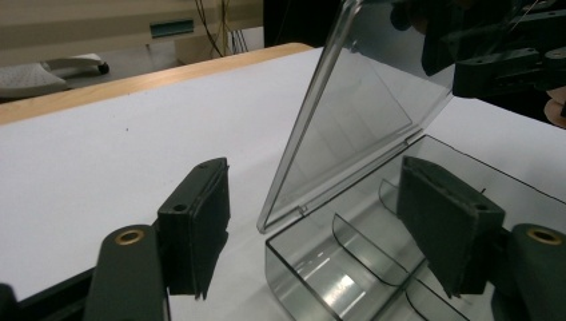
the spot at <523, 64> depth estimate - 159 millimeters
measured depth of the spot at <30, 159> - 253 millimeters
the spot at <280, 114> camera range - 349 millimeters
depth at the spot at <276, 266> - 154 millimeters
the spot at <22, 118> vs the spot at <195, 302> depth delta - 158 millimeters
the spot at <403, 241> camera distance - 216 millimeters
